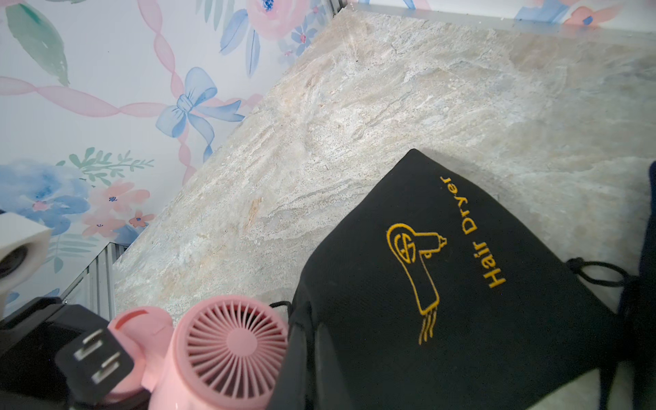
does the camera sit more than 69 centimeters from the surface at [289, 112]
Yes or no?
No.
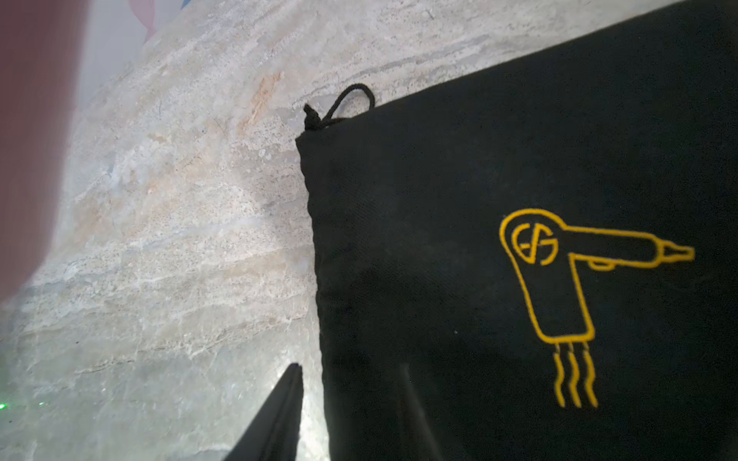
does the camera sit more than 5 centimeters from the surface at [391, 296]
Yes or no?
Yes.
